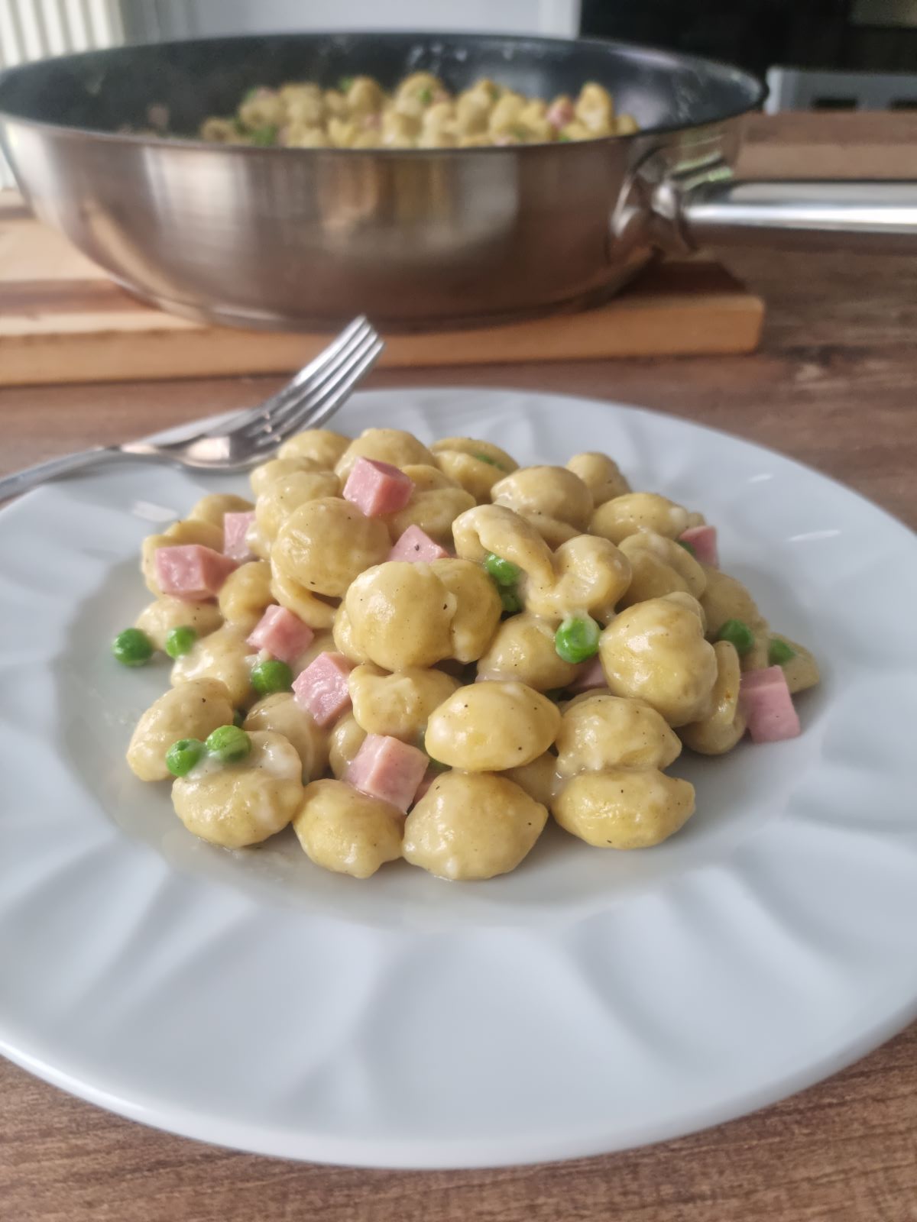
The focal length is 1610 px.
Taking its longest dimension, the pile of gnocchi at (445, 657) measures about 16.2 centimeters.
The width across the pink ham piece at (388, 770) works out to 1.6 centimeters.
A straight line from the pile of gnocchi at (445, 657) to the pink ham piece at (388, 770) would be 3.4 centimeters long.
